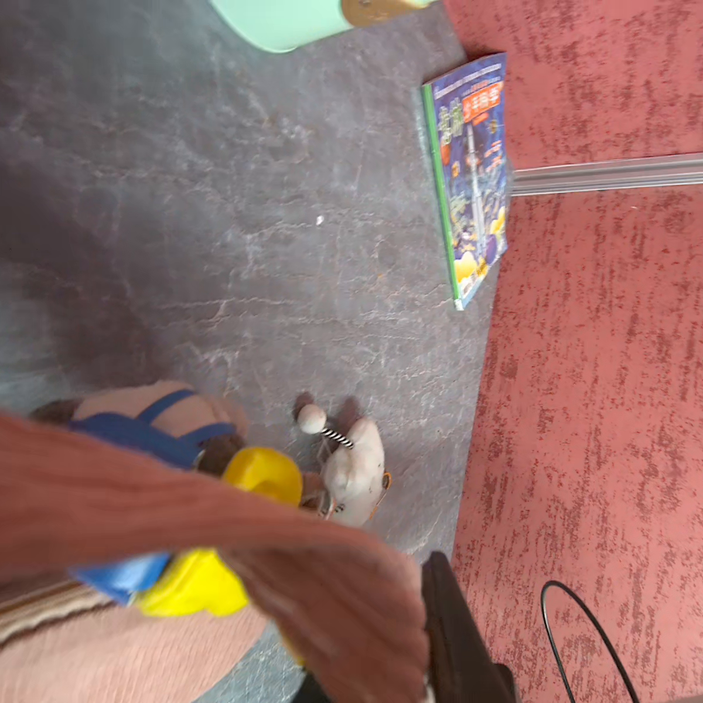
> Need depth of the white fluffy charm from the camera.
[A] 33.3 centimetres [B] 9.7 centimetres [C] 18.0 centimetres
A
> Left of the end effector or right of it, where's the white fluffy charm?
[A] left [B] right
A
